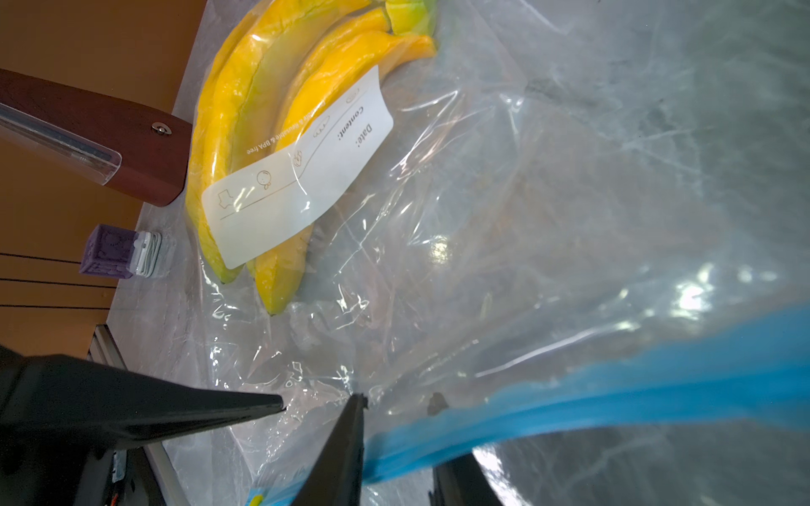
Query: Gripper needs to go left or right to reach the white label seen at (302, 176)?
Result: The answer is left.
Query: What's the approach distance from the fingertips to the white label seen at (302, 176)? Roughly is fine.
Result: Around 10 centimetres to go.
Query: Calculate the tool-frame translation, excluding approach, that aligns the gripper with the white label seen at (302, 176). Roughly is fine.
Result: Go 5 centimetres left and 5 centimetres up.
